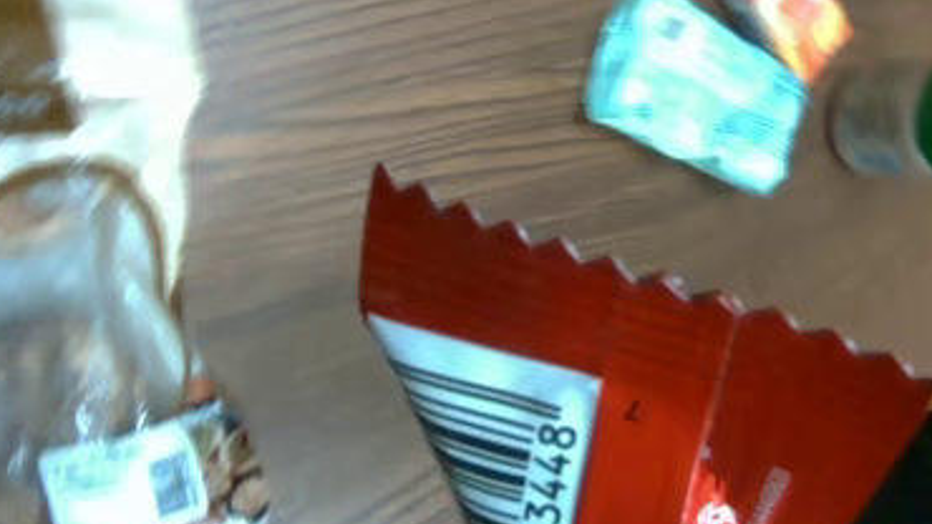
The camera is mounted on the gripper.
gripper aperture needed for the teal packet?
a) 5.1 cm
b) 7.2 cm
b
